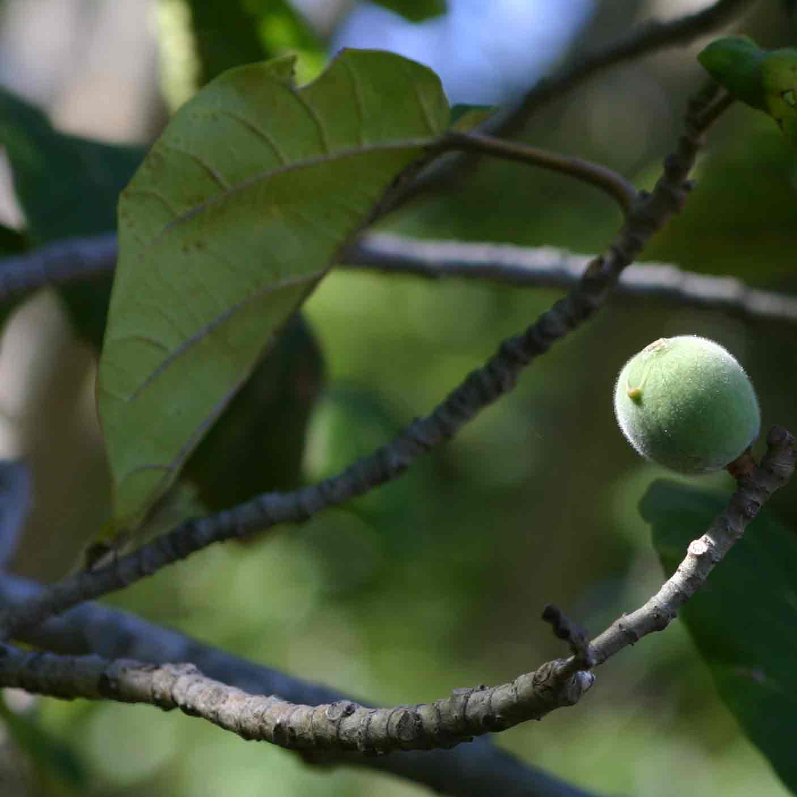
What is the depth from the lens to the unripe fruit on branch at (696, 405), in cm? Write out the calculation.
Edge pixels: (613, 407), (760, 407)
Actual span parallel to the image plane ≈ 2.4 cm
Span in pixels = 760 - 613 = 147 px
Focal length ≈ 8990 px
Depth = focal length · actual span / span in pixels = 8990 · 2.4 / 147 = 146.8 cm
